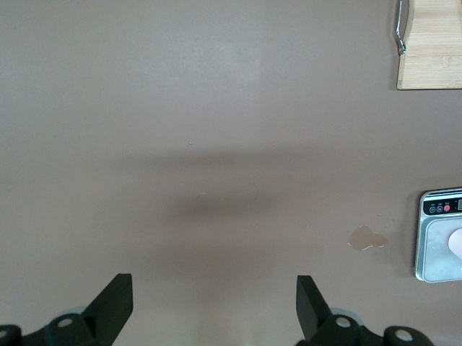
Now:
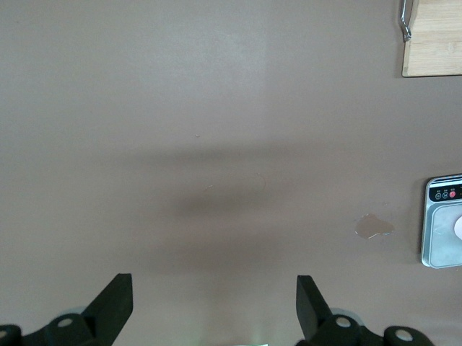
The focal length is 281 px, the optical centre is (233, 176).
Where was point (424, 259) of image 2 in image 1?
[417, 272]
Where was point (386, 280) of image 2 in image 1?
[379, 293]
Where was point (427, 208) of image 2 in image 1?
[421, 222]
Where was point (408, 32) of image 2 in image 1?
[403, 46]
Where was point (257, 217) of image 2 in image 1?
[249, 225]
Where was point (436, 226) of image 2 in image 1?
[430, 240]
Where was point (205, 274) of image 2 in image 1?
[196, 282]
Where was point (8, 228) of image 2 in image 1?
[1, 230]
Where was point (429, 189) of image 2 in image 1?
[424, 202]
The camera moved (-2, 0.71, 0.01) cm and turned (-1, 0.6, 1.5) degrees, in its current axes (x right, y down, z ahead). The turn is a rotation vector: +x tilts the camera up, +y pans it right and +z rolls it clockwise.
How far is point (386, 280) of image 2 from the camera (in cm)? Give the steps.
Match in image 1: (379, 293)
Lens distortion: small
Corrected for the turn = (379, 293) rotated by (1, -0.6, -1.5) degrees = (377, 283)
Parallax in x = 377 - 386 = -9 px, too small to triangulate
Depth ~ 63.3 cm
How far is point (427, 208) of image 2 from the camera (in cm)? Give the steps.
Match in image 1: (421, 222)
Lens distortion: small
Corrected for the turn = (421, 222) rotated by (1, -0.6, -1.5) degrees = (417, 212)
Parallax in x = 417 - 427 = -10 px
Pixels from centre = 417 - 233 = 184 px
Depth = (focal length * move right - pixels from centre * move ahead) / parallax = (281 * (-2) - 184 * 0.01) / (-10) = (-562 - 1.84) / (-10) = -563.84 / (-10) = 56.4 cm
